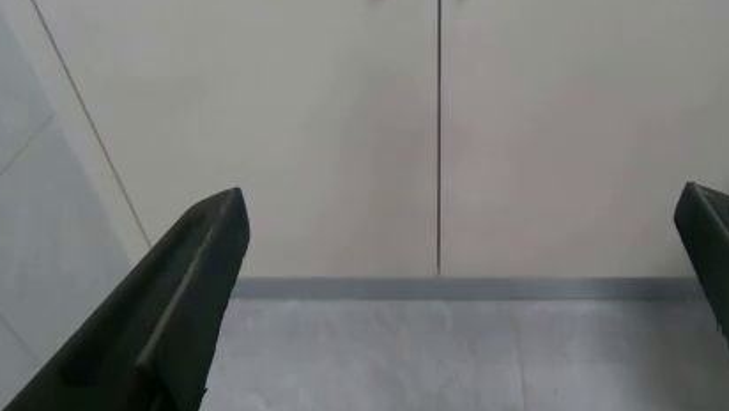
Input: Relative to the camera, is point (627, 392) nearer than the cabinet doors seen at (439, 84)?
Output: nope
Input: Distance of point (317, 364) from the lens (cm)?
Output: Roughly 92.7 centimeters.
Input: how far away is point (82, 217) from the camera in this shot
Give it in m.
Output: 0.772 meters from the camera.
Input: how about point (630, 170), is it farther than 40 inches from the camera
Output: nope
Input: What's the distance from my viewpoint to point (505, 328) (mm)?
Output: It's roughly 939 millimeters from the lens.
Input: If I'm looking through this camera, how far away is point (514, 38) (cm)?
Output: 61.4 centimeters.
